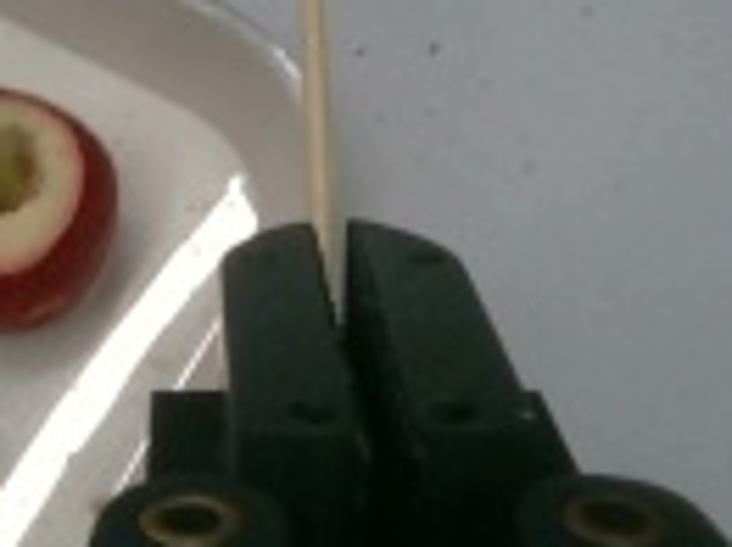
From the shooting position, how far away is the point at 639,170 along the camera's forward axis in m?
0.18

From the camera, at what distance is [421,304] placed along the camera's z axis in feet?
0.29

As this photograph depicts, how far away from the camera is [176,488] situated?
72mm

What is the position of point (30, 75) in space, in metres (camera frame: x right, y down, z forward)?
(-0.050, -0.029, 0.174)

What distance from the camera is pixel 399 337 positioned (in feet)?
0.28

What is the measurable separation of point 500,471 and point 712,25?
13.5cm

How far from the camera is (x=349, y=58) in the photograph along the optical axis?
7.27 inches

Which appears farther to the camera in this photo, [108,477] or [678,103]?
[678,103]

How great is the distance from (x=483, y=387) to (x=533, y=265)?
96mm

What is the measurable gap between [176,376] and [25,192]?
0.03 metres

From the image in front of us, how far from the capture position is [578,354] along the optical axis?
0.17m

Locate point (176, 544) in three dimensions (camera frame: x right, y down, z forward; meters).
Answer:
(-0.011, 0.015, 0.067)

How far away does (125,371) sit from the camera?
15.9 cm

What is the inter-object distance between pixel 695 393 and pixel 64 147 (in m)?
0.09

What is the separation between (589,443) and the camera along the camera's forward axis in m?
0.17

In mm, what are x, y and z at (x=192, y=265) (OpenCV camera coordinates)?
(-24, -1, 166)

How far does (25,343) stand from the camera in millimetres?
158

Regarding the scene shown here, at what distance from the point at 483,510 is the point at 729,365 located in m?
0.10
